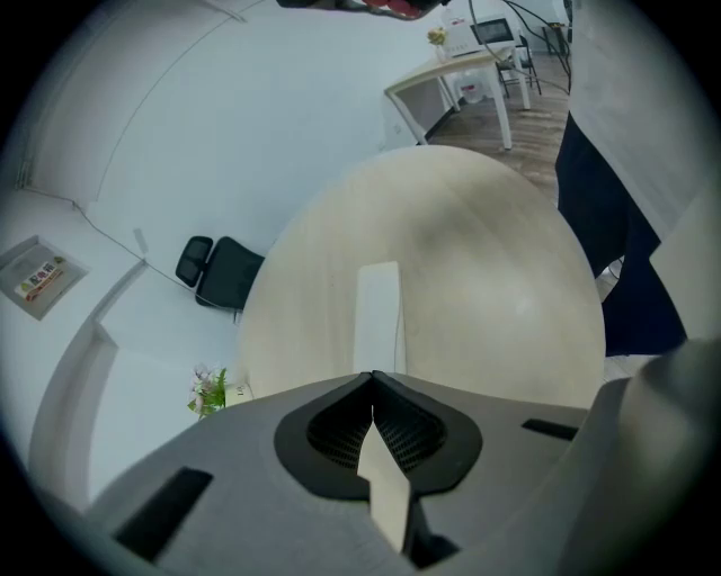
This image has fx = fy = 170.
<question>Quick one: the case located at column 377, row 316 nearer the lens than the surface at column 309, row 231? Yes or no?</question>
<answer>yes</answer>
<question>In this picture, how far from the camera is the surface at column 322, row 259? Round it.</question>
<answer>In camera coordinates, the surface at column 322, row 259 has a depth of 37 cm.</answer>
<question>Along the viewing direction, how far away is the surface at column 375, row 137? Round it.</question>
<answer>In camera coordinates, the surface at column 375, row 137 has a depth of 118 cm.</answer>
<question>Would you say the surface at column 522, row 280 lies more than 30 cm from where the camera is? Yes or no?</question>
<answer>no</answer>
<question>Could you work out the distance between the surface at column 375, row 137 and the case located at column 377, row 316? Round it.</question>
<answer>Between the surface at column 375, row 137 and the case located at column 377, row 316, the distance is 166 cm.</answer>
